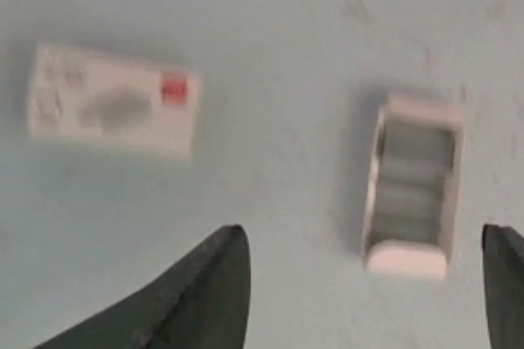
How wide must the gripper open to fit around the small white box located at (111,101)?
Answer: Around 31 mm across.
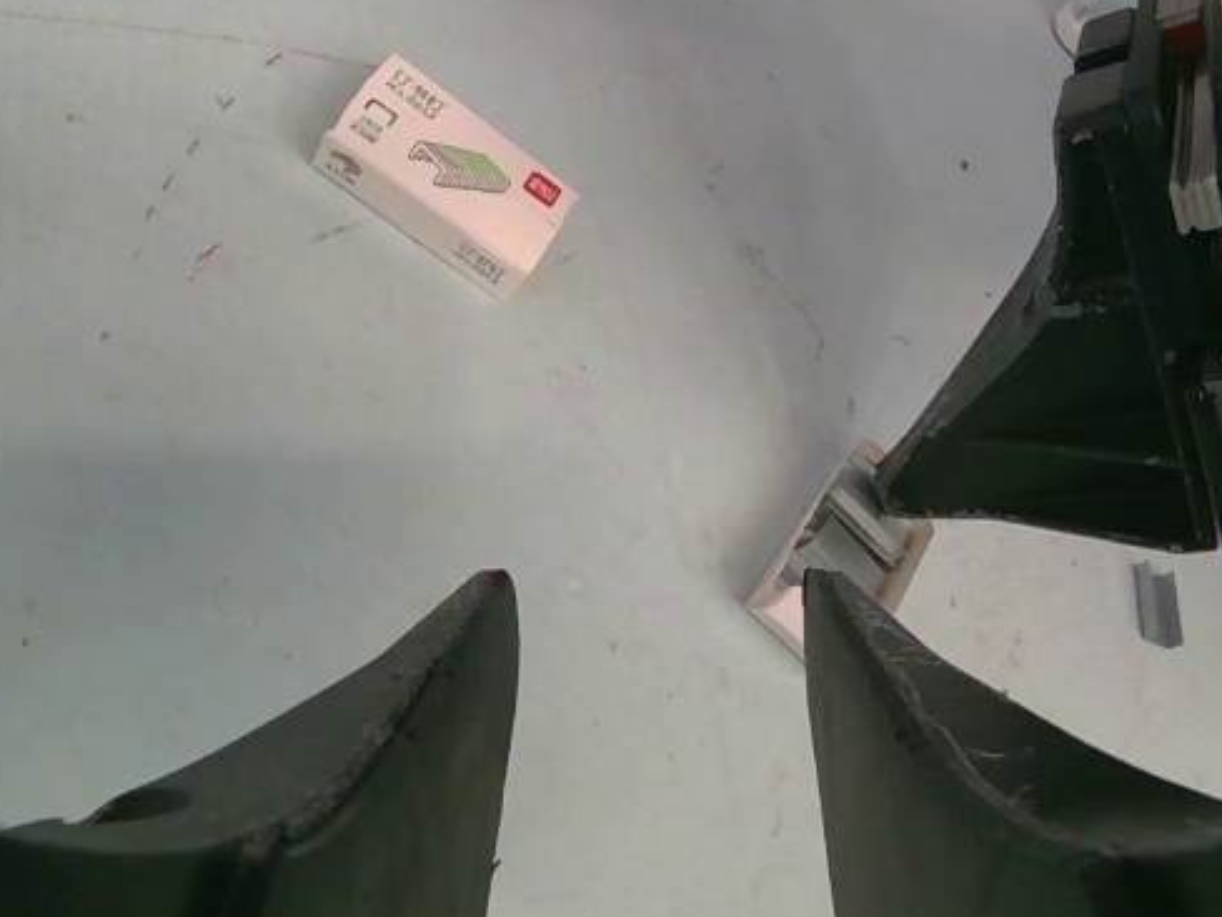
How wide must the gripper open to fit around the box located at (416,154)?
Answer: Around 32 mm across.
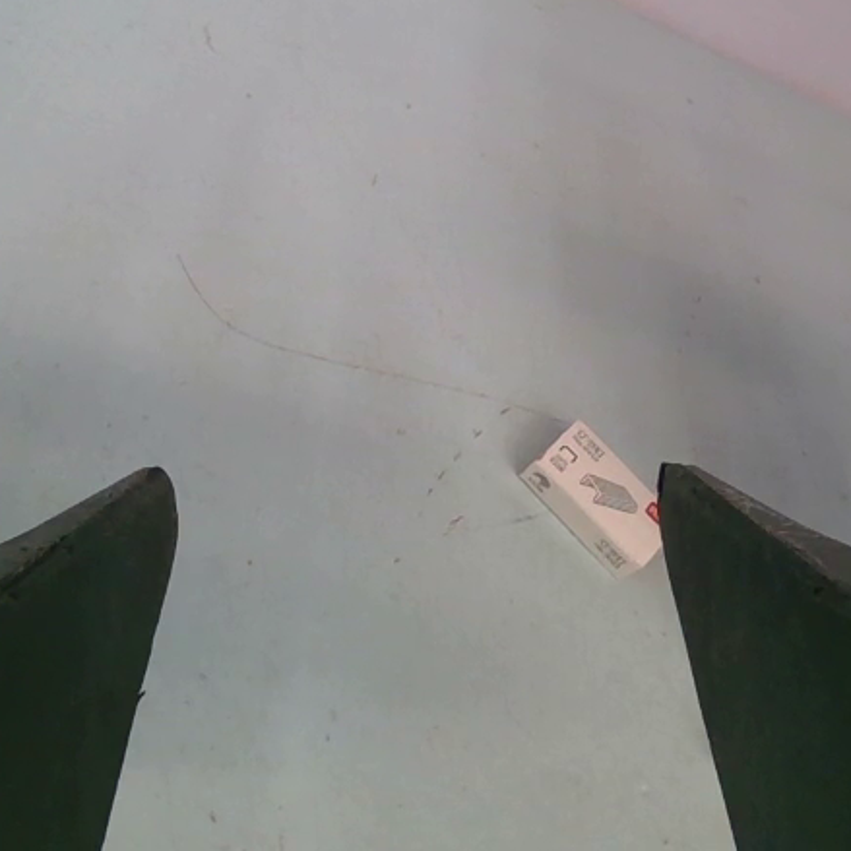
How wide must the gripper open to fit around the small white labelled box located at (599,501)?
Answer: Around 32 mm across.
